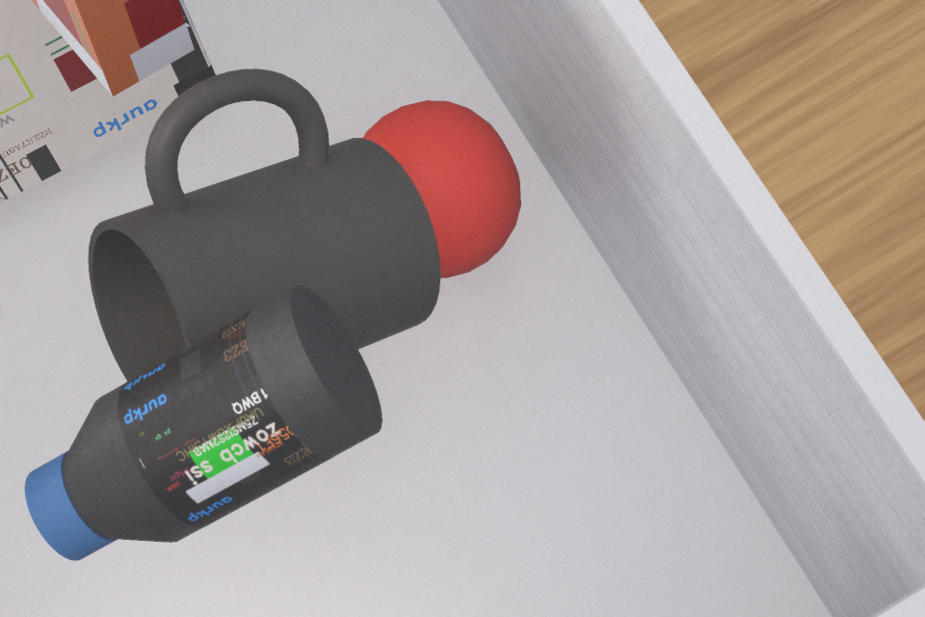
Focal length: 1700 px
<question>Looking at this picture, how long is the bottle near [209, 430]?
(A) 4.1 inches
(B) 0.7 inches
(C) 2.3 inches
(D) 1.3 inches</question>
<answer>A</answer>
<question>I need the width of the bottle near [209, 430].
(A) 1.9 inches
(B) 5.3 inches
(C) 3.1 inches
(D) 1.1 inches</question>
<answer>A</answer>
<question>If I'm looking through this camera, how far away is the bottle near [209, 430]?
(A) 18.4 inches
(B) 9.7 inches</question>
<answer>A</answer>
